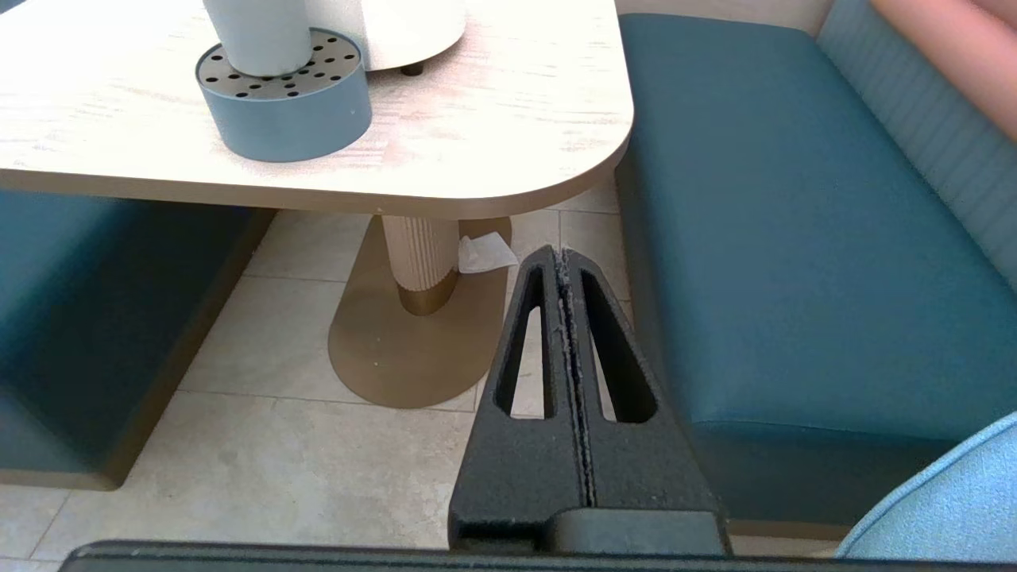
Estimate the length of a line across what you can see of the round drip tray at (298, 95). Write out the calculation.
Actual span ≈ 11.1 cm
Opposite edges: (211, 110), (366, 84)
Span in pixels = √((366 - 211)² + (110 - 84)²) = 157 px
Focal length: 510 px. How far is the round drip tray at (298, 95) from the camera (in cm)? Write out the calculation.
Distance = focal length · actual span / span in pixels = 510 · 11.1 / 157 = 36.1 cm
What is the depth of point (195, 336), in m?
1.07
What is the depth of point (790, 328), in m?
0.64
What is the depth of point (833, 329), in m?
0.64
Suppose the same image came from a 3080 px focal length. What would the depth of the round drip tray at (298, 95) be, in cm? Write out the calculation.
Distance = focal length · actual span / span in pixels = 3080 · 11.1 / 157 = 217.8 cm
